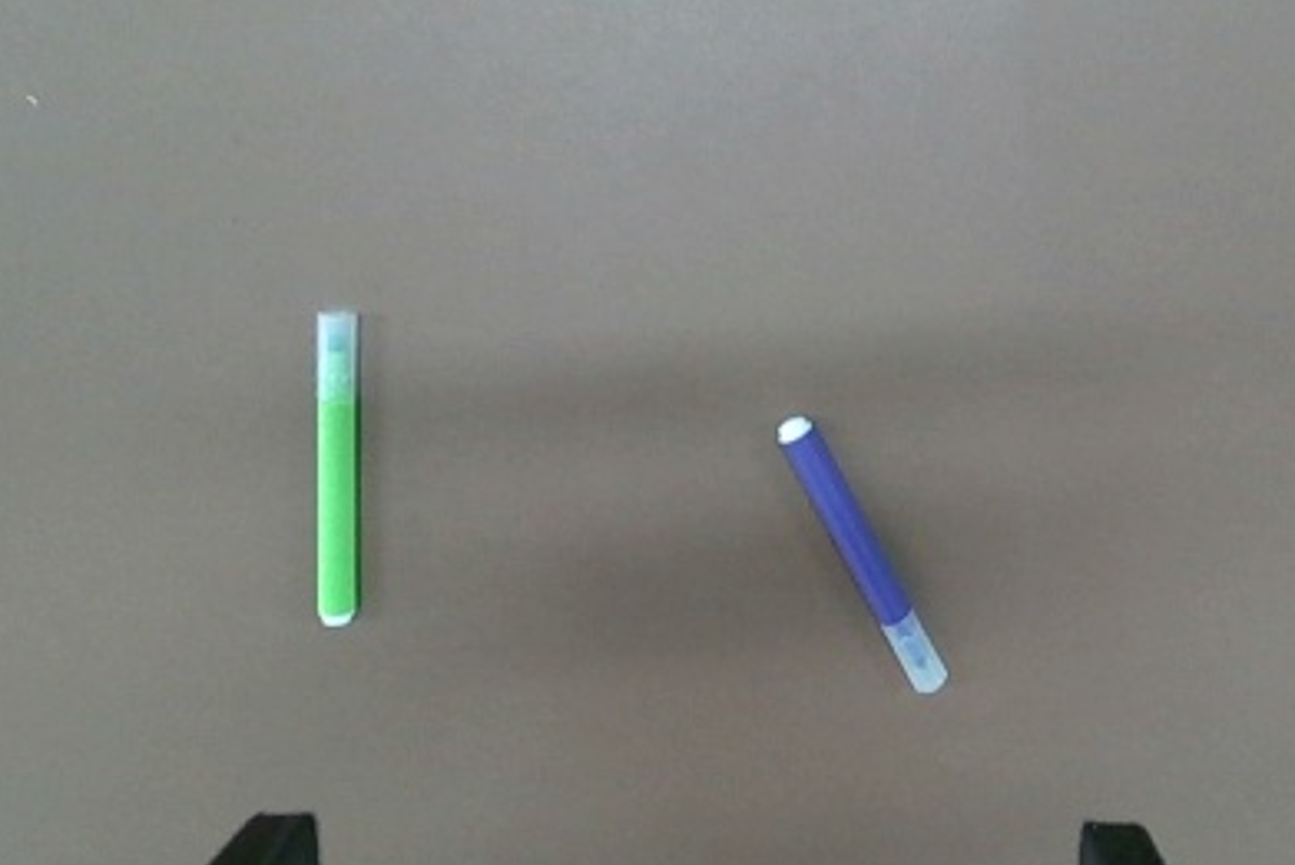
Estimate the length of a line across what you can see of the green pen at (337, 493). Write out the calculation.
Real span ≈ 13.0 cm
Edge pixels: (337, 313), (337, 624)
Span in the image = 624 - 313 = 311 px
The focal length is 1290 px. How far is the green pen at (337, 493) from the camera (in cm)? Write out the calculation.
Distance = focal length · real span / span in the image = 1290 · 13.0 / 311 = 53.9 cm
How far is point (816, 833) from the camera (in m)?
0.569
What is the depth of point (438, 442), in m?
0.529
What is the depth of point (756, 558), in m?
0.542
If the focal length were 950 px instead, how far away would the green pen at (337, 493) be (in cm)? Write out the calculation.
Distance = focal length · real span / span in the image = 950 · 13.0 / 311 = 39.7 cm
